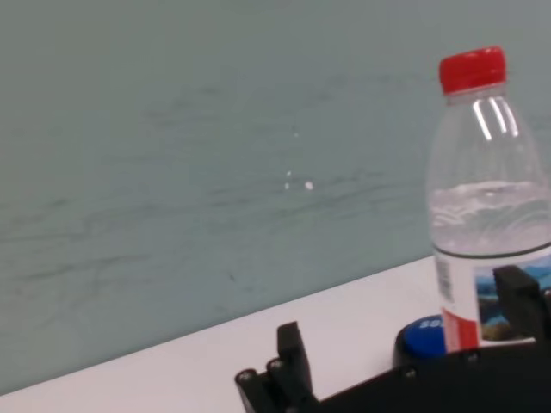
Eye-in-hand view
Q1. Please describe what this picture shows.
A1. A clear plastic bottle with a red cap stands on a white surface before a grey-green wall, with a round blue object beside it and black gripper parts in the foreground.

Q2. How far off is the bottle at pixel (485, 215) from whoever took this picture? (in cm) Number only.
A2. 25.9

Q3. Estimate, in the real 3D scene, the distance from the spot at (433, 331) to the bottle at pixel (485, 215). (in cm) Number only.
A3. 14.2

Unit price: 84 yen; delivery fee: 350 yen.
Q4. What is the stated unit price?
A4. 84 yen.

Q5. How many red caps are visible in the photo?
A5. One red cap.

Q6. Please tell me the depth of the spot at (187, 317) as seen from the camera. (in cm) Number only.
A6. 54.3

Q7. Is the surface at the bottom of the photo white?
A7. Yes, it is white.

